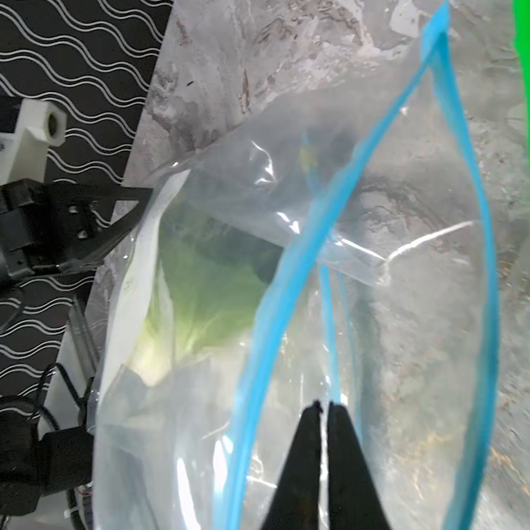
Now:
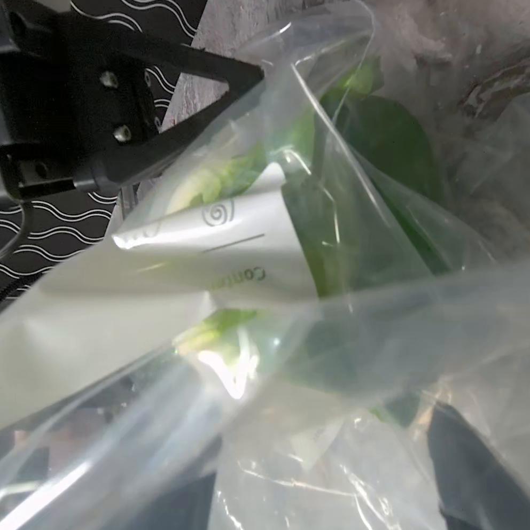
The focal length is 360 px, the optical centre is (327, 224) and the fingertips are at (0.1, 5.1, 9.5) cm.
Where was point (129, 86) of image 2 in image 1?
[83, 212]
